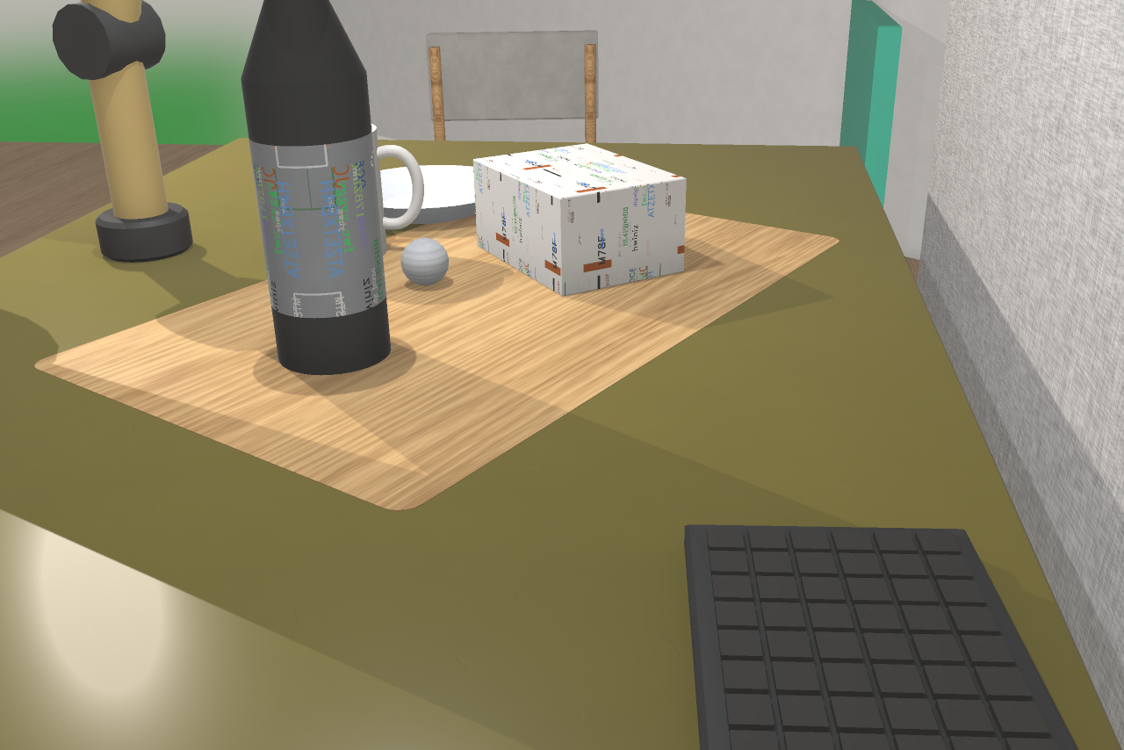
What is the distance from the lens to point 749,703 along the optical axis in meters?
0.396

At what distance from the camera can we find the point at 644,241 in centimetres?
86.4

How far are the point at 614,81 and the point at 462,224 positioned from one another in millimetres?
3579

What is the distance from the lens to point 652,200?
0.854 m

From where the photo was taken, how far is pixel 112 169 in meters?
0.926

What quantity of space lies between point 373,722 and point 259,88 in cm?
39.4

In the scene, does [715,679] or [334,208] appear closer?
[715,679]

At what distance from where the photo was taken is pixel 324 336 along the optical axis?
70.4 cm

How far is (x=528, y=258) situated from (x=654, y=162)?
1.374ft

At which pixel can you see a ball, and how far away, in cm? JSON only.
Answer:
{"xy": [424, 262], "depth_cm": 85.0}

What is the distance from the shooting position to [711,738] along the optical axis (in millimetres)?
385

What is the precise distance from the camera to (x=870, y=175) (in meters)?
3.061

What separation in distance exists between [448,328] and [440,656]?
0.371 metres

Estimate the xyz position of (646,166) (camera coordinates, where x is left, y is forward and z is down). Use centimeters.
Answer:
(-7.0, 90.0, -17.2)

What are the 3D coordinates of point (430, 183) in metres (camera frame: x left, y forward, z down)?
(0.136, 1.135, -0.199)

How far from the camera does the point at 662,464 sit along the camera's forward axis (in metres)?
0.597

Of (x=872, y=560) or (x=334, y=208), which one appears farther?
(x=334, y=208)

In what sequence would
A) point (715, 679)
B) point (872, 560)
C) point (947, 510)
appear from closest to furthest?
1. point (715, 679)
2. point (872, 560)
3. point (947, 510)
